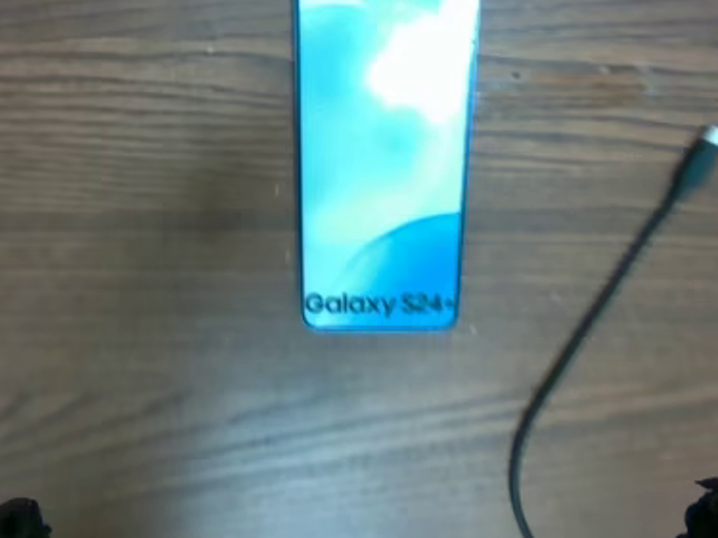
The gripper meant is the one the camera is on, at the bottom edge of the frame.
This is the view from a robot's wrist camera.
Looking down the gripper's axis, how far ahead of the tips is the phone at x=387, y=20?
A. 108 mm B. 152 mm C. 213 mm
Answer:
C.
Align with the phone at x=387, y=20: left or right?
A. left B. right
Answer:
B.
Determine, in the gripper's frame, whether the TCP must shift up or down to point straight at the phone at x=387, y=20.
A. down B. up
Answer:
B.
